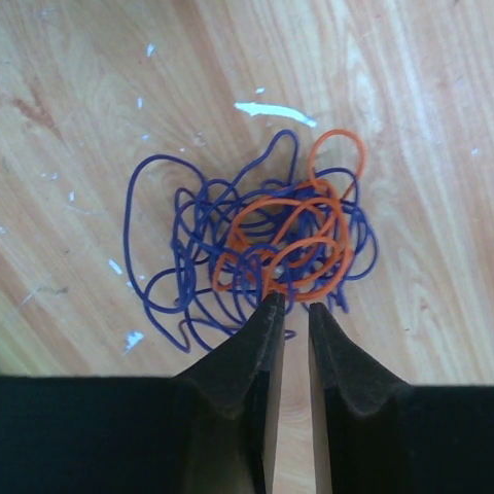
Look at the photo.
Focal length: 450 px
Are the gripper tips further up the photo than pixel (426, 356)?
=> Yes.
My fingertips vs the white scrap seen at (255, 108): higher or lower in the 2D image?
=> Lower.
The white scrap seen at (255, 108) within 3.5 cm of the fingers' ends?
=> No.
